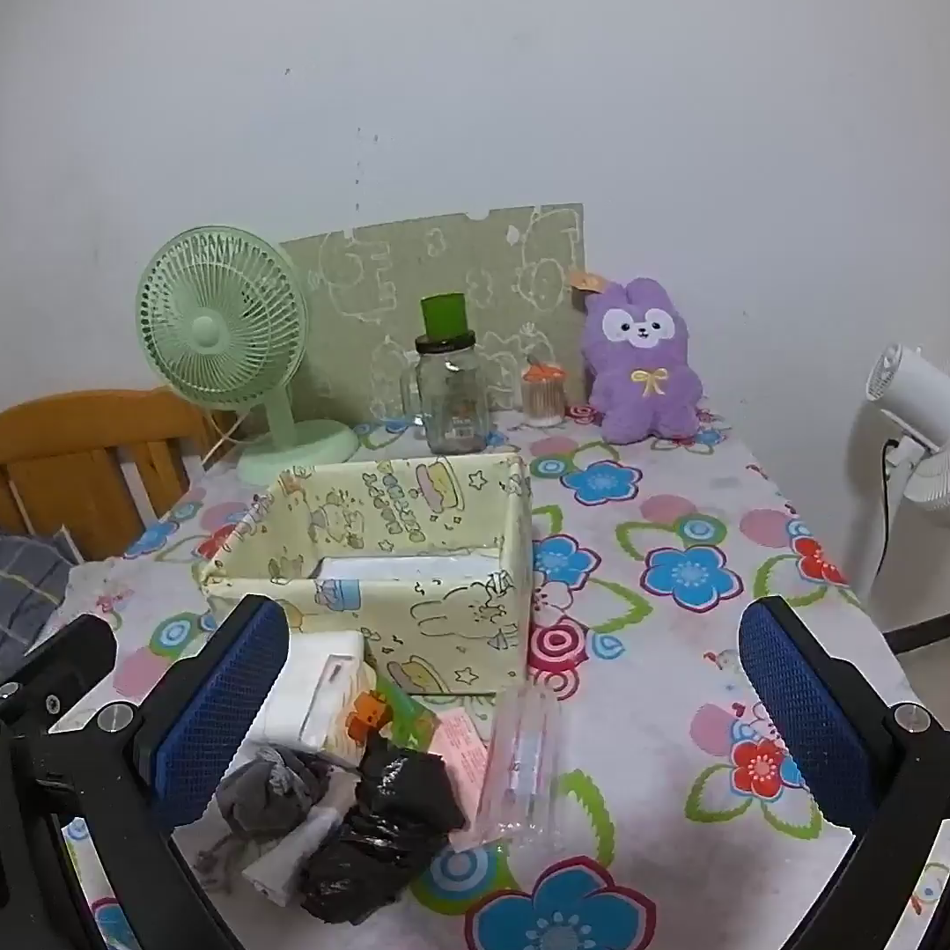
A person stands opposite the camera, facing it. Is 'reach left from the pink card at column 460, row 740' the right advice for getting the green desk fan?
No.
To set a sponge in the same half of the image as the green desk fan, should the robot put it in the right or left half?
Left.
On a centred gripper, which side is a bumper pad against the grey sock at column 267, row 797 least needed, left or right?
Right.
Sorting by position in the frame with the lowest in the image listed first, which of the green lid or the grey sock at column 267, row 797 comes first?
The grey sock.
If the green lid and the grey sock at column 267, row 797 are sorted by x with reverse=True, which ends up last, the grey sock at column 267, row 797 or the green lid?
The grey sock.
